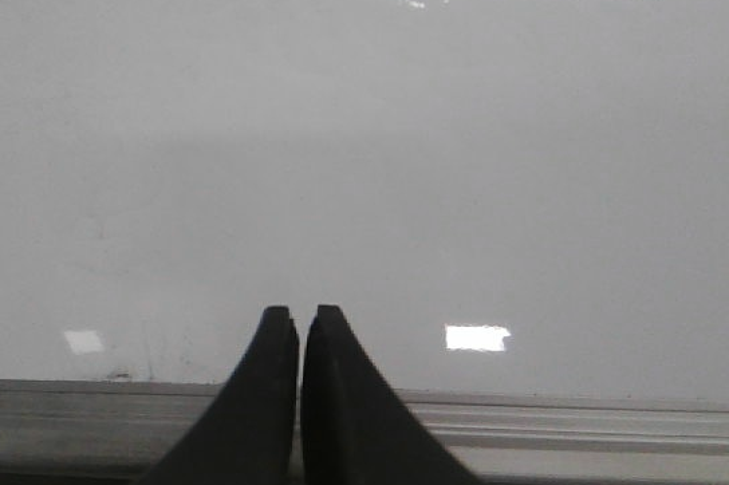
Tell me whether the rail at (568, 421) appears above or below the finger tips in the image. below
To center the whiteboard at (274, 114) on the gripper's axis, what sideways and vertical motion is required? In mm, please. left: 6 mm, up: 24 mm
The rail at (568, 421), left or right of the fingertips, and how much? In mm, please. right: 62 mm
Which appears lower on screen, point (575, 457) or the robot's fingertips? point (575, 457)
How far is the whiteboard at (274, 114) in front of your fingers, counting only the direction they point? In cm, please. ~7.0 cm
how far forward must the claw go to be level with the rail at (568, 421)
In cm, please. ~2.5 cm
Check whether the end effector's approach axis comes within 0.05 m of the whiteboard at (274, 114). yes
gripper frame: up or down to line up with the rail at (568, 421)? down
